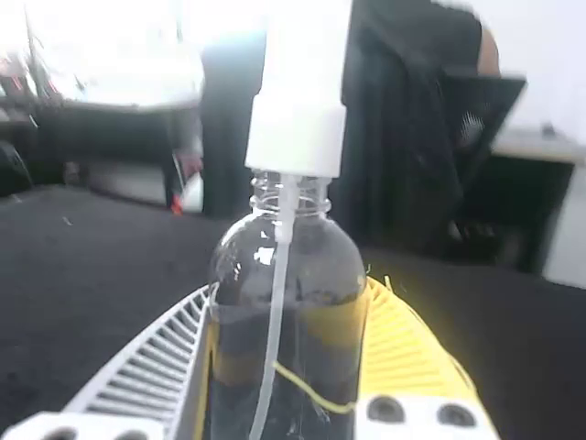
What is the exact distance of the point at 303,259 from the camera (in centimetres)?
9.8

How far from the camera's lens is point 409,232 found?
55.7 centimetres

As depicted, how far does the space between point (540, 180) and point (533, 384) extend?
1197 millimetres

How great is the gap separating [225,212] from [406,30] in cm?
37.0

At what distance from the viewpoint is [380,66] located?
51.4 cm

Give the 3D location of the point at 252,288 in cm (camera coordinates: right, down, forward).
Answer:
(-0.7, 1.7, 9.9)

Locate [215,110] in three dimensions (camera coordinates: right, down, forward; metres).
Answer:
(-0.097, -0.153, 0.612)

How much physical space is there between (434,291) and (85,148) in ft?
6.638

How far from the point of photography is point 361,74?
0.518 meters

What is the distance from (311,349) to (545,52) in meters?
1.731

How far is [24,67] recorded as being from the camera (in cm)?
228.2

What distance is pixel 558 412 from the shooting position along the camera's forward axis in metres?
0.231

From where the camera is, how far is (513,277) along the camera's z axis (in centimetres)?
40.3

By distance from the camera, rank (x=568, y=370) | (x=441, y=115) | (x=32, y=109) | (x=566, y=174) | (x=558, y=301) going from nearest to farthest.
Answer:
(x=568, y=370), (x=558, y=301), (x=441, y=115), (x=566, y=174), (x=32, y=109)

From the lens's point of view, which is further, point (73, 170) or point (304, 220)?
point (73, 170)

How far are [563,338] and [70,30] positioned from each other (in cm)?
277.3

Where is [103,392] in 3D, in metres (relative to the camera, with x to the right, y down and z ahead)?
(-0.035, 0.034, 0.081)

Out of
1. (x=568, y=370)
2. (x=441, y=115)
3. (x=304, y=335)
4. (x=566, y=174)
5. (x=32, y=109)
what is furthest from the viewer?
(x=32, y=109)

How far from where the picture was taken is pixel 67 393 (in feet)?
0.701

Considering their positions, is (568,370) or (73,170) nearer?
(568,370)

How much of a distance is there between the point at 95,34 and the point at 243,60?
7.259ft

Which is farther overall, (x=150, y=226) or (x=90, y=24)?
(x=90, y=24)

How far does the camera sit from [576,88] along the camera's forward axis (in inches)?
57.17
